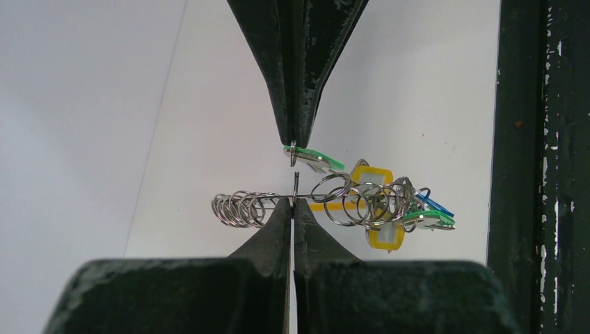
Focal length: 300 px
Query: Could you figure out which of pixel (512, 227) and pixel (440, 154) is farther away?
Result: Pixel (440, 154) sits farther back.
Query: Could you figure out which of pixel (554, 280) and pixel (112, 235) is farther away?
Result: Pixel (112, 235) sits farther back.
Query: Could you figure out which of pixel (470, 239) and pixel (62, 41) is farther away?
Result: Pixel (62, 41) sits farther back.
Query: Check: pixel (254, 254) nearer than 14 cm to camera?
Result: yes
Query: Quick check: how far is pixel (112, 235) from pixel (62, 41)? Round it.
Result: Around 41 cm.
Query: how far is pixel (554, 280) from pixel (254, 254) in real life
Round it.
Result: About 29 cm, straight-line.
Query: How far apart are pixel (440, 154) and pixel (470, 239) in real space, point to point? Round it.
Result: The distance is about 9 cm.
